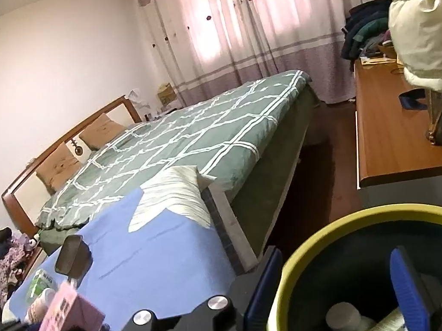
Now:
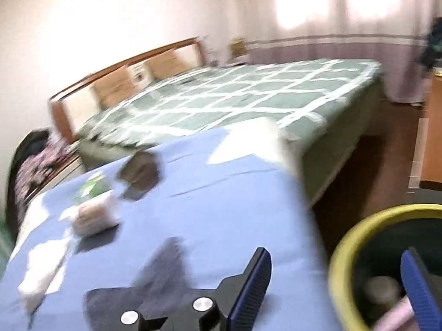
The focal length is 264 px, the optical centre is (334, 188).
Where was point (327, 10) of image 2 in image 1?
[243, 32]
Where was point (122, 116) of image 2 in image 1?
[71, 196]
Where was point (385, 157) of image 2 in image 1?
[334, 161]
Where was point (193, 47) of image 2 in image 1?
[123, 106]
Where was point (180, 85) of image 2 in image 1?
[119, 148]
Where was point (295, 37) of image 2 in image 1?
[219, 68]
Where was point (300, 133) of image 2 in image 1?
[232, 167]
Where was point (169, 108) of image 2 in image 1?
[112, 175]
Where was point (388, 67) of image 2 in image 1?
[315, 72]
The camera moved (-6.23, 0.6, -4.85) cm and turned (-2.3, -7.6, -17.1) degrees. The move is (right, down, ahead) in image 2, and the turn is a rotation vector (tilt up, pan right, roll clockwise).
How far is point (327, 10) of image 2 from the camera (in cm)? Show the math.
Match in image 1: (243, 32)
Lens distortion: too large to triangulate
Depth ≈ 249.0 cm
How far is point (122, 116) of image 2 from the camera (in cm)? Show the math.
Match in image 1: (71, 196)
Lens distortion: too large to triangulate
Depth ≈ 144.5 cm
